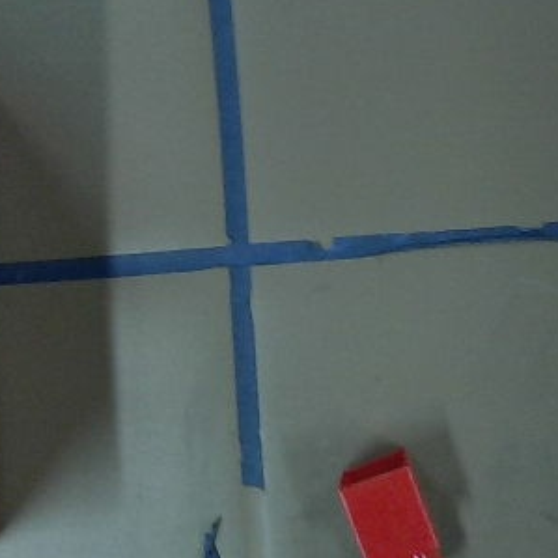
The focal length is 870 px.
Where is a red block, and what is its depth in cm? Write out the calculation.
Location: (381, 495)
Edges: (359, 542), (427, 518)
Apparent size = sqrt((427 - 359)^2 + (542 - 518)^2) = 72 px
Real size ≈ 3.0 cm
Depth = focal length * real size / apparent size = 870 * 3.0 / 72 = 36.2 cm
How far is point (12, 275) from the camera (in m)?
0.387
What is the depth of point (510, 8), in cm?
35.9
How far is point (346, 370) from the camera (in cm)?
37.9
